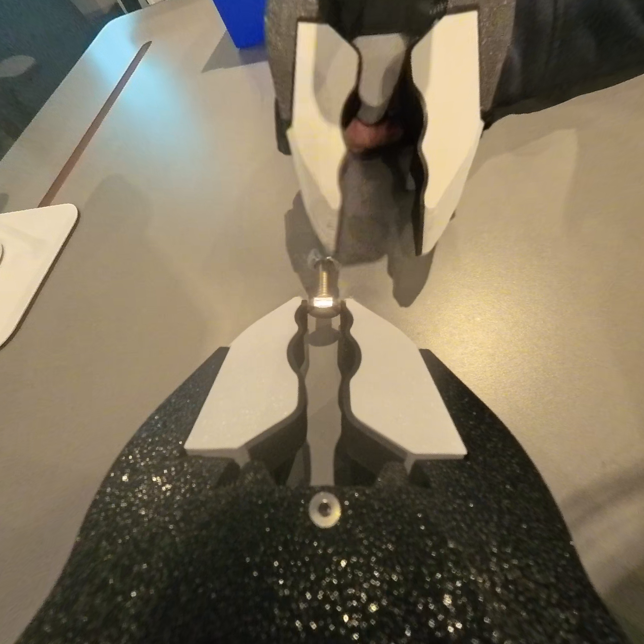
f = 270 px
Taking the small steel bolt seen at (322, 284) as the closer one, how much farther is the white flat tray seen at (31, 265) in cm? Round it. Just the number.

12

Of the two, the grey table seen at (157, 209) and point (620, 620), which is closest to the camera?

point (620, 620)

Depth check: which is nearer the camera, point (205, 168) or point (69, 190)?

point (205, 168)

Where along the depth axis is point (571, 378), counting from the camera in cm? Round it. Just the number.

12

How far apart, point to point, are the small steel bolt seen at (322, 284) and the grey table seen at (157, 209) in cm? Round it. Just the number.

21

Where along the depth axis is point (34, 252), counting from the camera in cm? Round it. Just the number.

27

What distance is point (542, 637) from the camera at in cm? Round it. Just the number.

4

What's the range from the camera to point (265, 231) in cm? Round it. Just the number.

21

